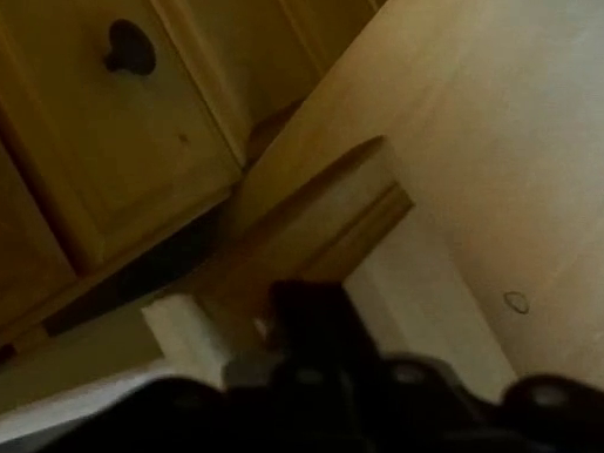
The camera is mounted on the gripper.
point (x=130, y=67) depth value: 424mm
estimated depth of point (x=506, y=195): 459mm
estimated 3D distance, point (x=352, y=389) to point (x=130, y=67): 328mm
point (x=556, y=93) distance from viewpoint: 435mm
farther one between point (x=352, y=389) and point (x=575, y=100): Point (x=575, y=100)
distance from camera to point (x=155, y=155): 438mm
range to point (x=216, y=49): 516mm
